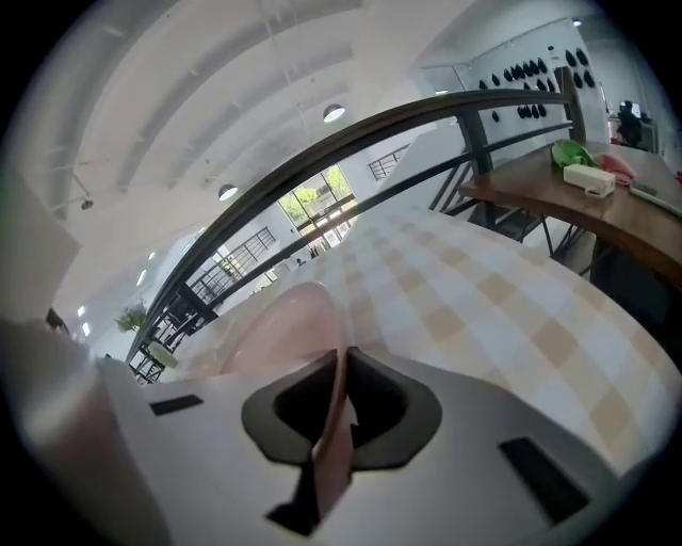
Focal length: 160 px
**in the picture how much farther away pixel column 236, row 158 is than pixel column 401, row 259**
~357.1 cm

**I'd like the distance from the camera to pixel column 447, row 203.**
~187.8 cm

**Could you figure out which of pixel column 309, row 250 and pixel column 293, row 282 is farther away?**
Pixel column 309, row 250

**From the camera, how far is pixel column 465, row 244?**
~18.4 cm

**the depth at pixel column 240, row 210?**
~44.9 cm

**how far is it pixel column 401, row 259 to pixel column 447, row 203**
~229.0 cm

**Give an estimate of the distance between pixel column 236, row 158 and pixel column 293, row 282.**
~584.8 cm

